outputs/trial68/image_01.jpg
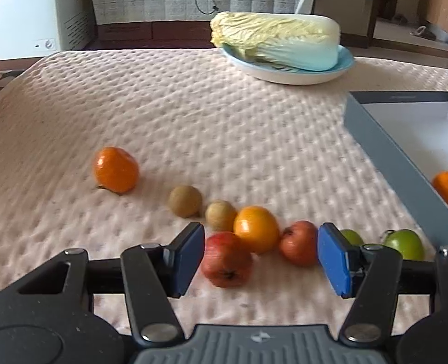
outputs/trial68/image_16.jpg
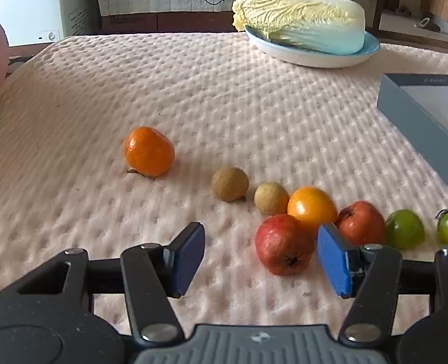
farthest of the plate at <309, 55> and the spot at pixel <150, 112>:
The plate at <309, 55>
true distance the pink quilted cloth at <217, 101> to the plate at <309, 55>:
141 millimeters
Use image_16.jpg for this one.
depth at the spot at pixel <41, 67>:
431 millimeters
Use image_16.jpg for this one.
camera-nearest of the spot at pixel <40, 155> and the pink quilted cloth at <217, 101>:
The spot at pixel <40, 155>
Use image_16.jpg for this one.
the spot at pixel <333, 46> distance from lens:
436 millimeters
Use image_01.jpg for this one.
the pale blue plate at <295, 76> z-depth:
426 millimeters
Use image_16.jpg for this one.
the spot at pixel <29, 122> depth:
322 millimeters
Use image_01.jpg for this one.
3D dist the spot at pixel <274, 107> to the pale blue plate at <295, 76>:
59 millimeters
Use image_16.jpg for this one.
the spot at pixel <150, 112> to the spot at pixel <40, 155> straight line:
120 millimeters
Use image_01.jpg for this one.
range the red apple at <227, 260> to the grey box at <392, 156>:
181 millimeters
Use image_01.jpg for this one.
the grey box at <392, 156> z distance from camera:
283 millimeters
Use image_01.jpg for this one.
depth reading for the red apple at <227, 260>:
207 millimeters
